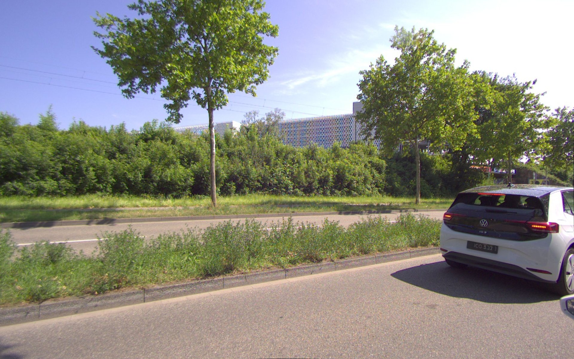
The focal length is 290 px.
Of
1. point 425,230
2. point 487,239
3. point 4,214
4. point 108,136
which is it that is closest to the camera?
point 487,239

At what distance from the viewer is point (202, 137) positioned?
1135 inches

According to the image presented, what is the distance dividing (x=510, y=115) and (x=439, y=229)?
27.9m

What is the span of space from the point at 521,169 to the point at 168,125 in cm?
7714

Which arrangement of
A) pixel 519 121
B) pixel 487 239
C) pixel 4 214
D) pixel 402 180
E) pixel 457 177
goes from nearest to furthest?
pixel 487 239
pixel 4 214
pixel 519 121
pixel 402 180
pixel 457 177

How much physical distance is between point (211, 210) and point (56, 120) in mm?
21142

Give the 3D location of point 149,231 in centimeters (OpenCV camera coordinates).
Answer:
(-405, 140, 856)

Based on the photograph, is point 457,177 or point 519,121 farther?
point 457,177

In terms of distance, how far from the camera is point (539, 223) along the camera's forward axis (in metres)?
3.92

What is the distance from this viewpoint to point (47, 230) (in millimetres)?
8311

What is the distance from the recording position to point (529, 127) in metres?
28.8

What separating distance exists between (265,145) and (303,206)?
17793 millimetres

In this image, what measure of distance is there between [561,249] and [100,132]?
27307 mm

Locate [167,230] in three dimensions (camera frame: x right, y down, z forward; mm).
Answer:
(-3644, 1393, 8807)

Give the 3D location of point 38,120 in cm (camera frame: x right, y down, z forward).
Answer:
(-2130, -498, 2496)

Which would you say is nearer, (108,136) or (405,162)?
(108,136)

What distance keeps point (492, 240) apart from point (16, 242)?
30.9ft

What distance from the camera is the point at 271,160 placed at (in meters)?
32.4

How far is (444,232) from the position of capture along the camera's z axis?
4629 millimetres

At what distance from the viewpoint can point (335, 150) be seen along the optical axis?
34692 mm

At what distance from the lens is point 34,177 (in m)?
19.1

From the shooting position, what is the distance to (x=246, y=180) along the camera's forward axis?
26742 mm

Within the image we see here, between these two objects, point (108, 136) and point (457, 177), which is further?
point (457, 177)
